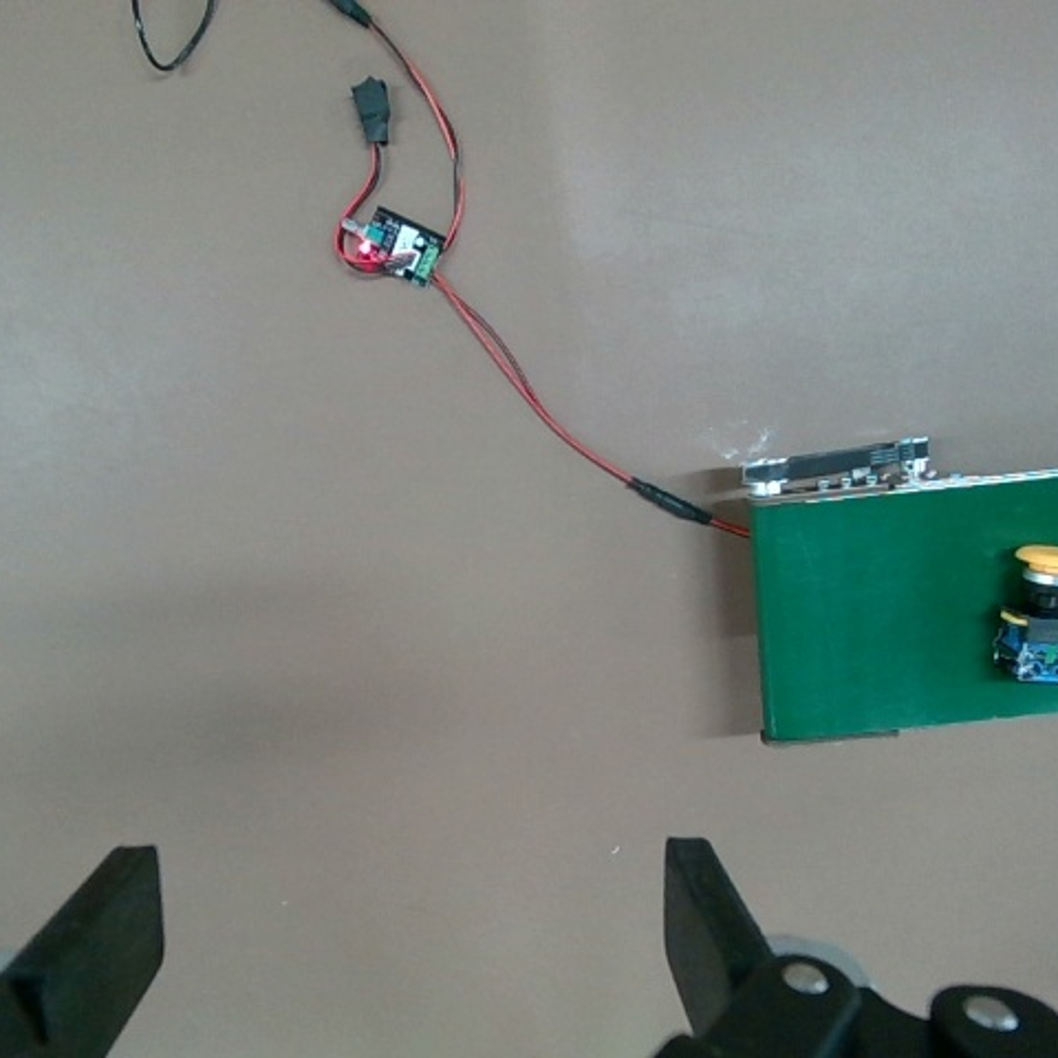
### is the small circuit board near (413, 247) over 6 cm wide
No.

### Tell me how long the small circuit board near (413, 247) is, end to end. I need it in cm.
My estimate is 5.1 cm.

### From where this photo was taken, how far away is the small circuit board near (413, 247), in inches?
21.6 in, roughly.

